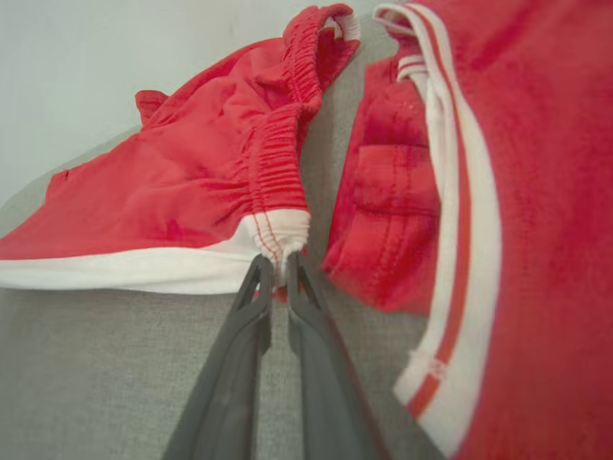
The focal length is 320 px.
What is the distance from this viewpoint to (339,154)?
0.164m

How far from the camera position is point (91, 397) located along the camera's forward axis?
0.144m

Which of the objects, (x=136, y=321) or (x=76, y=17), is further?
(x=76, y=17)

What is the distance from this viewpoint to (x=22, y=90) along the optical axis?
527mm

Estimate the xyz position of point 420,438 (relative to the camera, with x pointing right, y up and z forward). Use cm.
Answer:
(3.1, -5.6, 8.4)

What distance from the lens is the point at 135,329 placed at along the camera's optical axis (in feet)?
0.500

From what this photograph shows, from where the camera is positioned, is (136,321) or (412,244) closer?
(412,244)

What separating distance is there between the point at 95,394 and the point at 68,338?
0.163ft

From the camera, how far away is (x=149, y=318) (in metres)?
0.153

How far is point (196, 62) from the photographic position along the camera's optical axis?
1.520 feet

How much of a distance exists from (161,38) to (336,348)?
52.7 cm

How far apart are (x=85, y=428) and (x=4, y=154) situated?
2.741 ft

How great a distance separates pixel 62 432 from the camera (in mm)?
140

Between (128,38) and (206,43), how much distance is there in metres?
0.119

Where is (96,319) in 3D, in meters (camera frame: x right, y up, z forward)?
(-0.118, -0.051, 0.170)

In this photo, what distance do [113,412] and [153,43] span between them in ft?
1.622

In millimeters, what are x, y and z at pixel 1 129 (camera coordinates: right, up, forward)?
(-639, 212, 603)

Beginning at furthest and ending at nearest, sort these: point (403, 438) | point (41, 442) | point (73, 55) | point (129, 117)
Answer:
1. point (129, 117)
2. point (73, 55)
3. point (41, 442)
4. point (403, 438)

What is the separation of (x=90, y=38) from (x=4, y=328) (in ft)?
1.448

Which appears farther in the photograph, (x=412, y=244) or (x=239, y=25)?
(x=239, y=25)

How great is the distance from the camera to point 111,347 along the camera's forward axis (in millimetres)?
153

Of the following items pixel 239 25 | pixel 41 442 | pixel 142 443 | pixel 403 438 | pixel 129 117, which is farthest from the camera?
pixel 129 117

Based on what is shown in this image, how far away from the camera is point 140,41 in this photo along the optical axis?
17.49 inches
